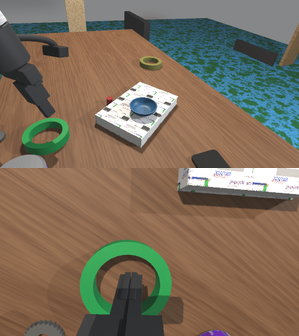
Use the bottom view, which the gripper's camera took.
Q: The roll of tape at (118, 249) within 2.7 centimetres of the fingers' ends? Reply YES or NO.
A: NO
